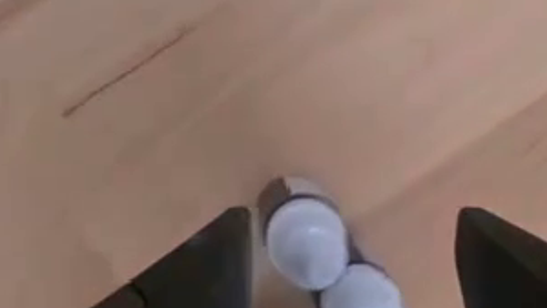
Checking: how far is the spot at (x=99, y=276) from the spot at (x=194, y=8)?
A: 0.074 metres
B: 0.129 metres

A: 0.074 metres

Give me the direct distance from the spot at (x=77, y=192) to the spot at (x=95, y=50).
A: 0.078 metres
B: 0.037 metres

B: 0.037 metres

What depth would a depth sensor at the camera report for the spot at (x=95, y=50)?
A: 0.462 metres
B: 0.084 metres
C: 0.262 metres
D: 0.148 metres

D: 0.148 metres

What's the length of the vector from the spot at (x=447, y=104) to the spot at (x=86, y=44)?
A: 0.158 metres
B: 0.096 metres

B: 0.096 metres

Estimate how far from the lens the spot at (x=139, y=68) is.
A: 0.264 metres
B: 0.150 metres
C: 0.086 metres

B: 0.150 metres

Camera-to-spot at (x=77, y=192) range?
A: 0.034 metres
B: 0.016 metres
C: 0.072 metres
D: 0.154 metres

D: 0.154 metres

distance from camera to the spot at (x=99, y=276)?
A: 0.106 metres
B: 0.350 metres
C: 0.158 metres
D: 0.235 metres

C: 0.158 metres

